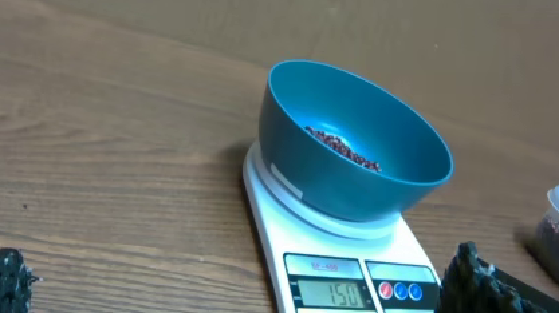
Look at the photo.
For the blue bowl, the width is 5.4 inches.
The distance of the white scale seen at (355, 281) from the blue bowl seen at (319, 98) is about 7.2 inches.
